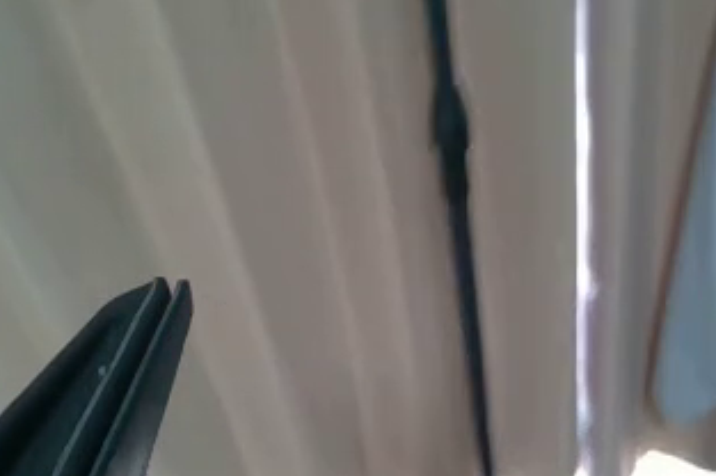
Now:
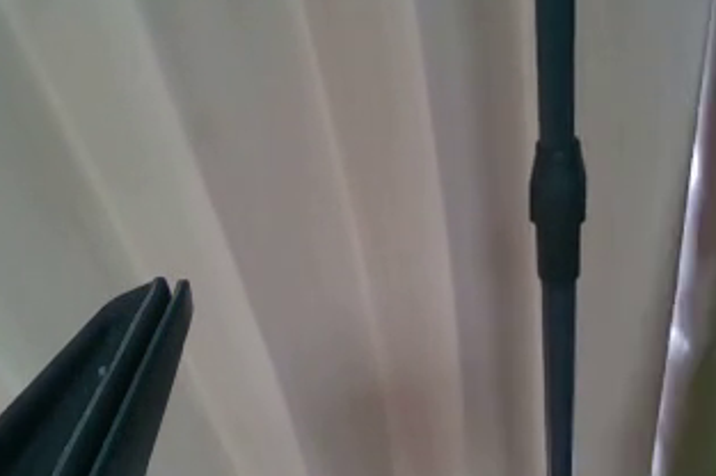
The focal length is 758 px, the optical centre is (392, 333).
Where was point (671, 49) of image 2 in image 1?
[554, 38]
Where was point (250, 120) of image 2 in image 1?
[239, 90]
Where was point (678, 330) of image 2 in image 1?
[586, 274]
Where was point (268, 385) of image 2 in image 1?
[252, 315]
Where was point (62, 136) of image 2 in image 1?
[95, 102]
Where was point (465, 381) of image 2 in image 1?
[414, 317]
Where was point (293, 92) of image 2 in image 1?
[272, 70]
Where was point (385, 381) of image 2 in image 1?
[350, 322]
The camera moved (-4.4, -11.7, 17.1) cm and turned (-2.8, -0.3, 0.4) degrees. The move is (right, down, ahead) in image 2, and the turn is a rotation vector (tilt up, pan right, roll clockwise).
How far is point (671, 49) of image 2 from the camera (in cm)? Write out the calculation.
Same point in image 1: (554, 38)
Lens distortion: small
Corrected for the turn = (554, 38) rotated by (2.8, 0.3, -0.4) degrees = (559, -7)
Parallax in x = 559 − 671 = -112 px
Pixels from centre = 559 − 392 = 167 px
Depth = (focal length × move right − pixels from centre × move ahead) ÷ parallax = (758 × (-4.4) − 167 × 17.1) ÷ (-112) = (-3335.2 − 2855.7) ÷ (-112) = -6190.9 ÷ (-112) = 55.3 cm
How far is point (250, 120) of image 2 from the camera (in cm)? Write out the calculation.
Same point in image 1: (239, 90)
Lens distortion: small
Corrected for the turn = (239, 90) rotated by (2.8, 0.3, -0.4) degrees = (239, 50)
Parallax in y = 50 − 120 = -70 px
Pixels from centre = 50 − 333 = -283 px
Depth = (focal length × move down − pixels from centre × move ahead) ÷ parallax = (758 × (-11.7) − (-283) × 17.1) ÷ (-70) = (-8868.6 − (-4839.3)) ÷ (-70) = -4029.3 ÷ (-70) = 57.6 cm
